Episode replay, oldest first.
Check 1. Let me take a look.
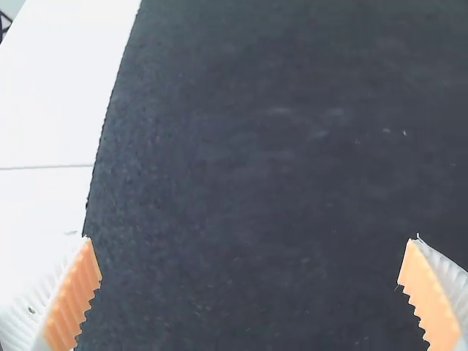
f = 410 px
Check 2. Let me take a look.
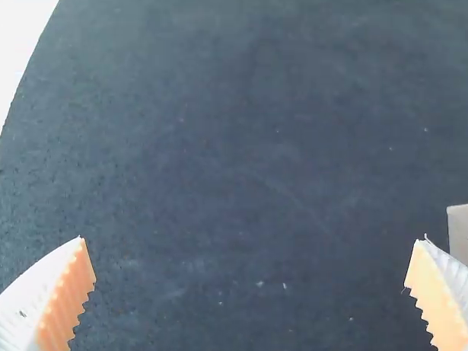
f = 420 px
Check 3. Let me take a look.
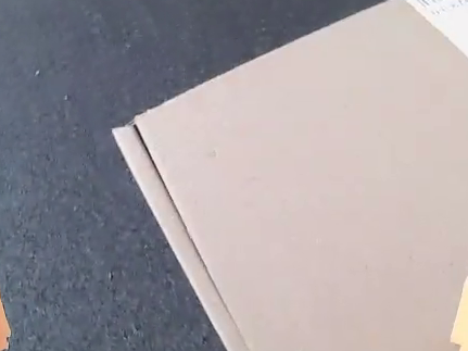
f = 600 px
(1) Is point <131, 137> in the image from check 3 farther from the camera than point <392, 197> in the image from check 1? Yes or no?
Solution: no
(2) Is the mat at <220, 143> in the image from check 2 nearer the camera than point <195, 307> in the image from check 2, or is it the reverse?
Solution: point <195, 307> in the image from check 2
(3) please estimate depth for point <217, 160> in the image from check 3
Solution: ~15.9 cm
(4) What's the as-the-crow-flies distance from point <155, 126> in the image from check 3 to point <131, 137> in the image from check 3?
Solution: ~0.7 cm
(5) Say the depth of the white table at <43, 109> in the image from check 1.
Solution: ~42.4 cm
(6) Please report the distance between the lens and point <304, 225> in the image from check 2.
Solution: ~35.9 cm
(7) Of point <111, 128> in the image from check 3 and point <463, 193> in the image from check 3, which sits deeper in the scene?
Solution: point <111, 128> in the image from check 3
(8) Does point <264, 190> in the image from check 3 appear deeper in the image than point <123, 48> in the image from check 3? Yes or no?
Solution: no
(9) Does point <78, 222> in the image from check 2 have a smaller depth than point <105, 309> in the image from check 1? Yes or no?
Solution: no
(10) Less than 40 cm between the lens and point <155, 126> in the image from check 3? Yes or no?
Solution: yes
